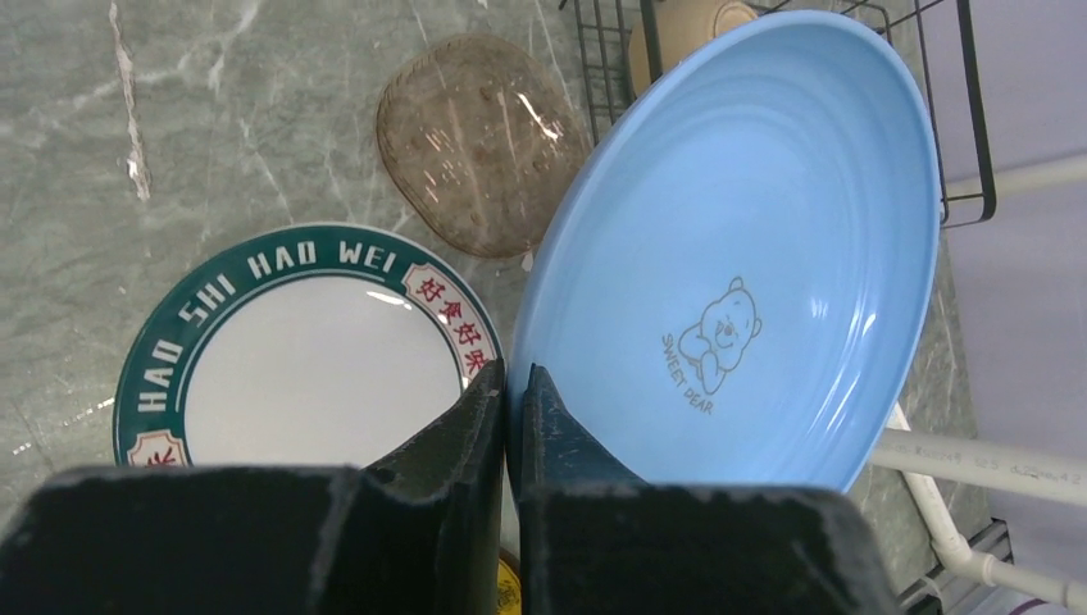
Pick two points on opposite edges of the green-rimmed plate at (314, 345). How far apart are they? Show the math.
Actual size ~ 18.7 cm
Edges: (133, 345), (499, 345)
Apparent size = 499 - 133 = 366 px
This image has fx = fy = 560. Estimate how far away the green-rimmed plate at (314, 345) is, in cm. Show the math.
Depth = focal length * actual size / apparent size = 560 * 18.7 / 366 = 28.6 cm
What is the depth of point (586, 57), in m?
0.43
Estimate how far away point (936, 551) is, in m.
0.63
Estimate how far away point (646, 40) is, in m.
0.40
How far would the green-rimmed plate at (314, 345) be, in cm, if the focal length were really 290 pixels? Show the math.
Depth = focal length * actual size / apparent size = 290 * 18.7 / 366 = 14.8 cm
